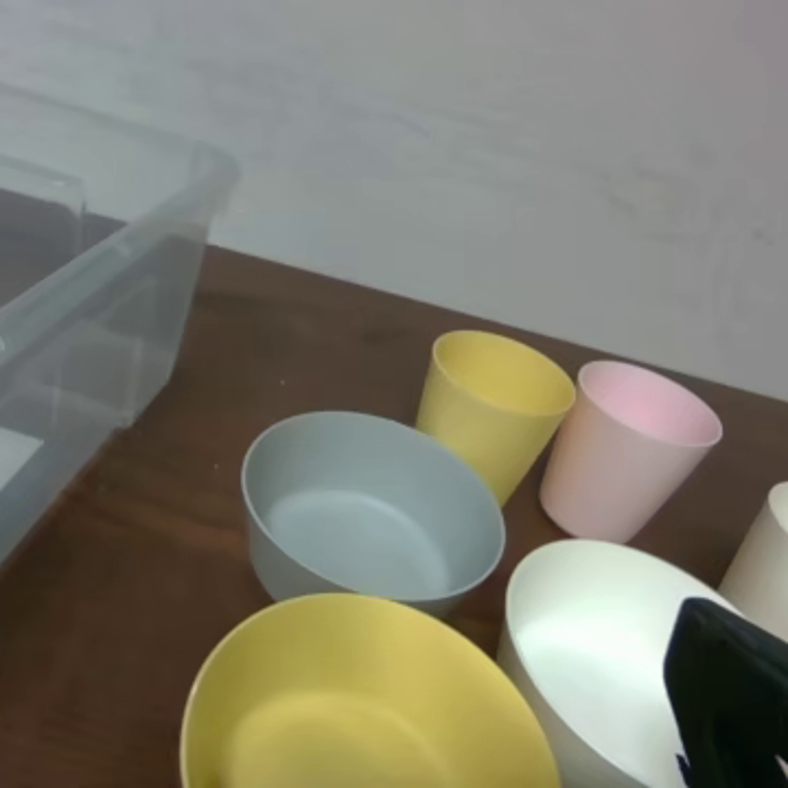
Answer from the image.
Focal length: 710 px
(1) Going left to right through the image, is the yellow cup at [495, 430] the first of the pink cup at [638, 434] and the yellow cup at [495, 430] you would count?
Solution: yes
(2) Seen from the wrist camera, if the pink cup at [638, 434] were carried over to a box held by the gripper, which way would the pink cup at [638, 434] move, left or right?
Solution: left
